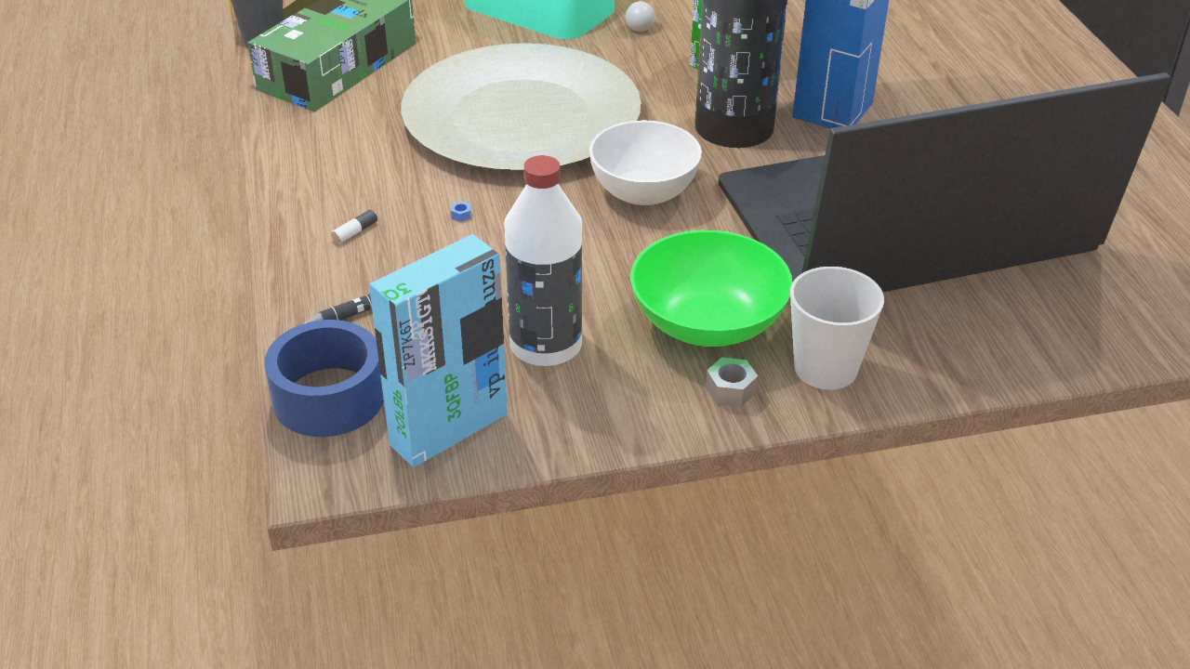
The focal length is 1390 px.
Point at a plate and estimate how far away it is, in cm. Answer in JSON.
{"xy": [517, 104], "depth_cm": 157.8}
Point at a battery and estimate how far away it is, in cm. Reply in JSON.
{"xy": [353, 227], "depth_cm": 138.6}
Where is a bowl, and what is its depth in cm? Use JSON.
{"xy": [644, 161], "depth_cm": 147.8}
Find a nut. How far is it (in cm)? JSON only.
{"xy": [460, 211], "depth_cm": 141.0}
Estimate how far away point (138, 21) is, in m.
3.360
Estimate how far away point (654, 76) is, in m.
1.634
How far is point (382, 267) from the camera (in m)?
1.357
